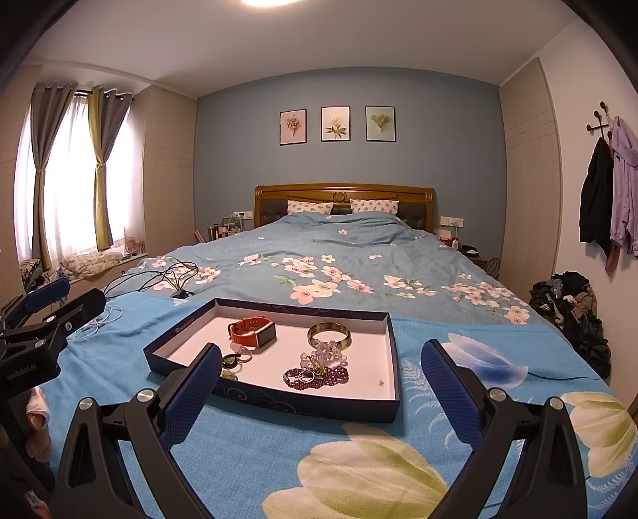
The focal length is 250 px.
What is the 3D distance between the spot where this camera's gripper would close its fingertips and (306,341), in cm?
22.0

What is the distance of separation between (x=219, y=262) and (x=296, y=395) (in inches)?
40.33

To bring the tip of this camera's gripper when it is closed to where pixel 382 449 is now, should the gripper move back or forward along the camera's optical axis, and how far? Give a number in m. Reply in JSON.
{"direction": "forward", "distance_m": 0.038}

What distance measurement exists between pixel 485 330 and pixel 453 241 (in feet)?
6.858

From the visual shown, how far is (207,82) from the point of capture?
1920 mm

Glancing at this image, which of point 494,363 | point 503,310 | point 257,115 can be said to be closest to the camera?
point 494,363

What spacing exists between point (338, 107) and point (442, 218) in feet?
5.051

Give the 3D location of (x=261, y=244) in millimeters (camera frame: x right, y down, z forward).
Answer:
(-296, -162, 1215)

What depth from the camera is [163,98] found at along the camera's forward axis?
69.67 inches

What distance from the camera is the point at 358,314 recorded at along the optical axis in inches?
14.55

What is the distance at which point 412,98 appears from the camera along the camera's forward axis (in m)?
1.856

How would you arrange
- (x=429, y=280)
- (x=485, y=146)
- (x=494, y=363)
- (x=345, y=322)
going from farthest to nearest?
(x=485, y=146) → (x=429, y=280) → (x=345, y=322) → (x=494, y=363)

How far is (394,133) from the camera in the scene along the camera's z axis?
2.030 m

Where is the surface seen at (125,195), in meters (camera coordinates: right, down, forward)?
(-2.152, -0.890, 1.962)

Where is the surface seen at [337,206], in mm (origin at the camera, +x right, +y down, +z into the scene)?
(162, -656, 2226)

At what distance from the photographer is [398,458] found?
155 millimetres

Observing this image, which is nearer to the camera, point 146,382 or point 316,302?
point 146,382

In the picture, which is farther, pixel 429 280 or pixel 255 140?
pixel 255 140

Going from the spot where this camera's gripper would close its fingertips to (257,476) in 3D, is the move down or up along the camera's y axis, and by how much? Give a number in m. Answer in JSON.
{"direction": "down", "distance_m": 0.121}

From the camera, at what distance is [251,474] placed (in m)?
0.142

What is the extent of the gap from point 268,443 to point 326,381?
102 millimetres

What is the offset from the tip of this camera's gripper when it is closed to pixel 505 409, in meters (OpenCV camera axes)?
(0.054, 0.003, -0.080)

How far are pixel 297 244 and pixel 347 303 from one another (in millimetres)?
625

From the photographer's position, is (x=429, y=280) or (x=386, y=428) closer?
(x=386, y=428)

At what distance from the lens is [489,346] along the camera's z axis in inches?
11.77

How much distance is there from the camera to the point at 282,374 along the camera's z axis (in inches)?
10.70

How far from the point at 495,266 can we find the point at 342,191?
1.794m
